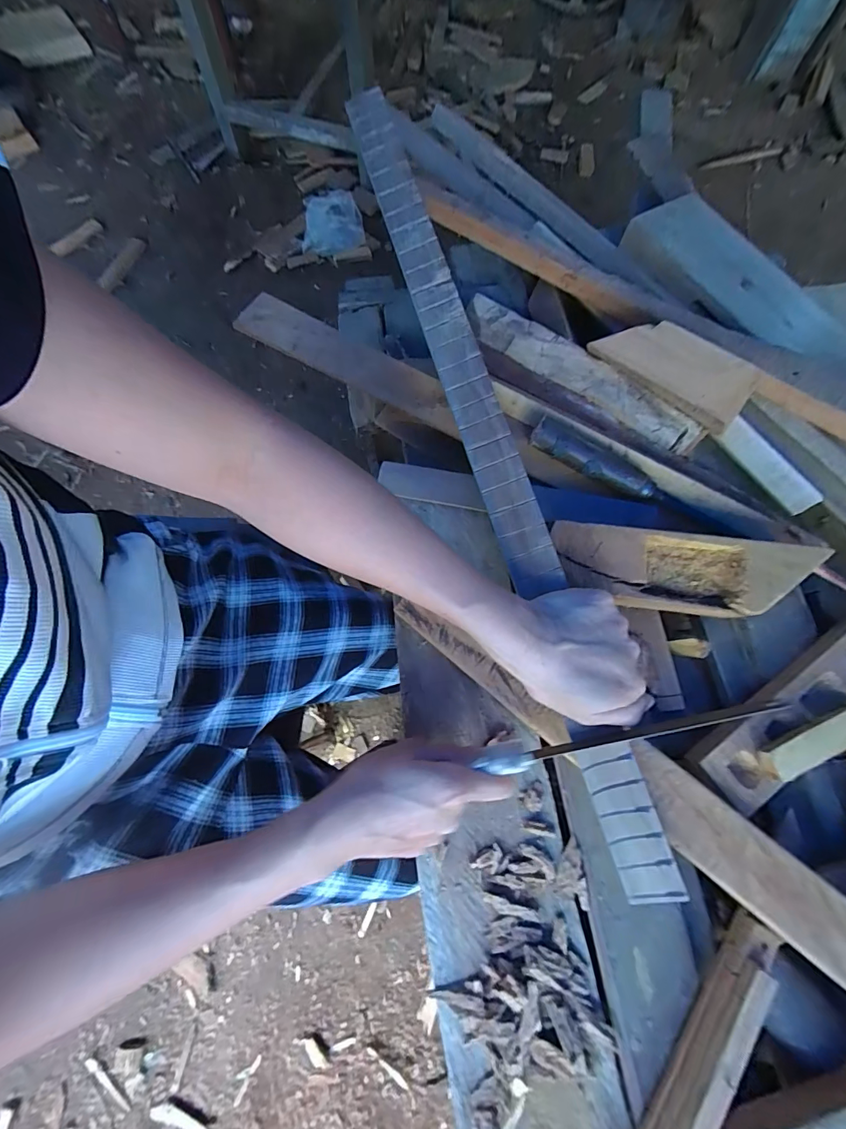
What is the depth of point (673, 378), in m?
0.383
